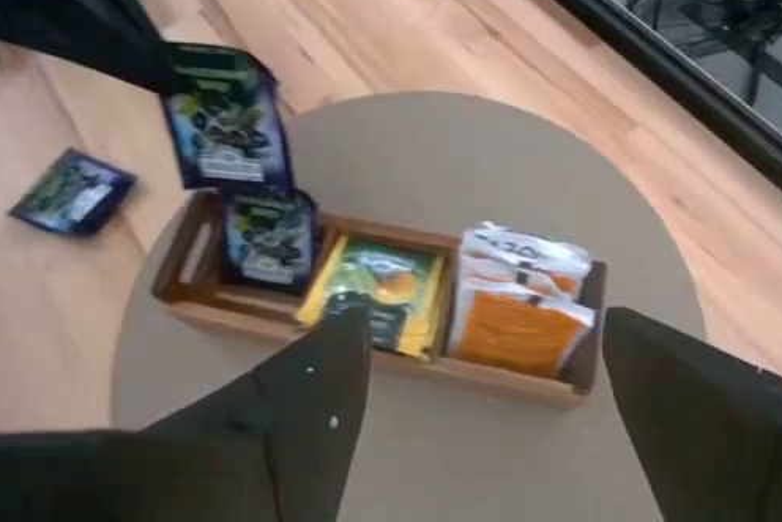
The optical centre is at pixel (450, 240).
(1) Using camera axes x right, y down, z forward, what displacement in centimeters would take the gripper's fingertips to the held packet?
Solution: -11.6, -7.6, 13.3
